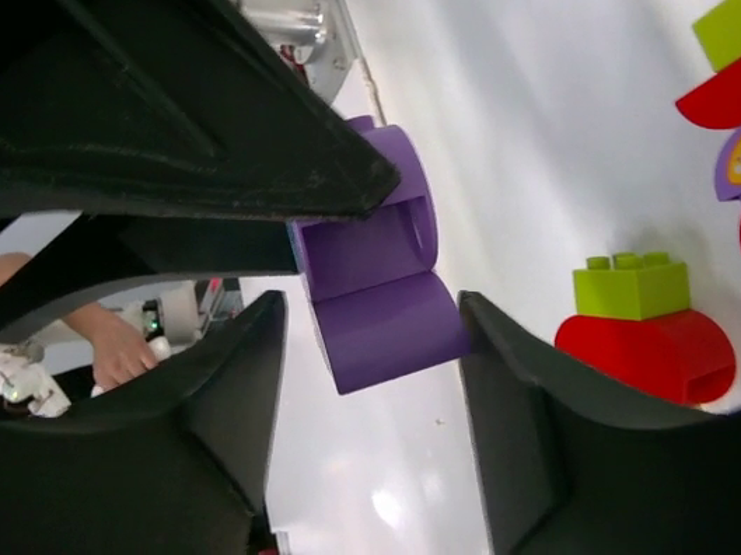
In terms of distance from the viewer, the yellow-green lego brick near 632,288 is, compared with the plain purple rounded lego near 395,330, farther.
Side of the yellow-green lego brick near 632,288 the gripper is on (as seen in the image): left
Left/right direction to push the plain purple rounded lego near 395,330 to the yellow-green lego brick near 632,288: right.
